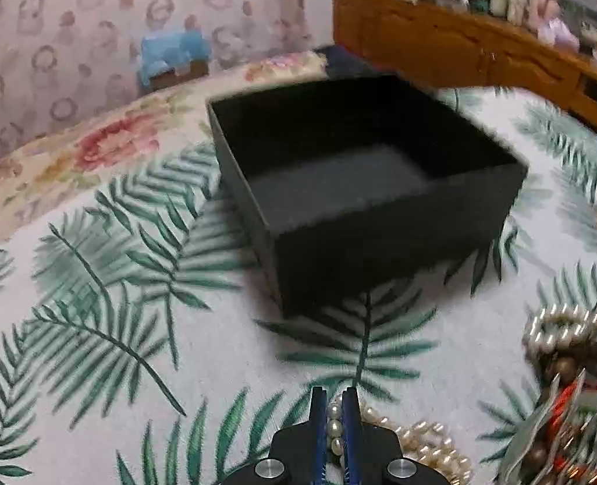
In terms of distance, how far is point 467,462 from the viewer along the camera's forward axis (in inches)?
4.10

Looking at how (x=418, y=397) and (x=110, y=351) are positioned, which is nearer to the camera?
(x=418, y=397)

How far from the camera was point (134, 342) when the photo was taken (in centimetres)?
15.6

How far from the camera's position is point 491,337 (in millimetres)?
144

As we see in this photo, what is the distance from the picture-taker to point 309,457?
77 mm

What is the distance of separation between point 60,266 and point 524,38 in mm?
1482

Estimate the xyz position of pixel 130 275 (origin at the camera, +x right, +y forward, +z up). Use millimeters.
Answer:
(-95, 185, -15)

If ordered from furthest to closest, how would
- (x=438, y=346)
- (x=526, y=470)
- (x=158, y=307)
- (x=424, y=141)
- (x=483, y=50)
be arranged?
(x=483, y=50), (x=424, y=141), (x=158, y=307), (x=438, y=346), (x=526, y=470)

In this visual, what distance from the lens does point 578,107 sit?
0.901 m

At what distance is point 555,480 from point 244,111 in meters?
0.243

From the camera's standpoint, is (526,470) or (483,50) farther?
(483,50)

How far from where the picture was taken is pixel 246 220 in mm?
171

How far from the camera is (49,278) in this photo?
0.623 ft

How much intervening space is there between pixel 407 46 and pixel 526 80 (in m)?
0.676

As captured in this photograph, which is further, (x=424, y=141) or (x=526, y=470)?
(x=424, y=141)

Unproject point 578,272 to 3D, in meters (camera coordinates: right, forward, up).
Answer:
(0.168, 0.168, -0.010)

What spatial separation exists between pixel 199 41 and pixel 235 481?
6.639 feet

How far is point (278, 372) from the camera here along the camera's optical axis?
0.141 m

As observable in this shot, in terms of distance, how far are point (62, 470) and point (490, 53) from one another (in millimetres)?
1613

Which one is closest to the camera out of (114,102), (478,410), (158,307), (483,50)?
(478,410)

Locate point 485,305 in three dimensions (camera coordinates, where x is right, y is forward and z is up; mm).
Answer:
(91, 157, -28)

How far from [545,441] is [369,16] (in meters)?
2.090

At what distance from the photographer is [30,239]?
219mm
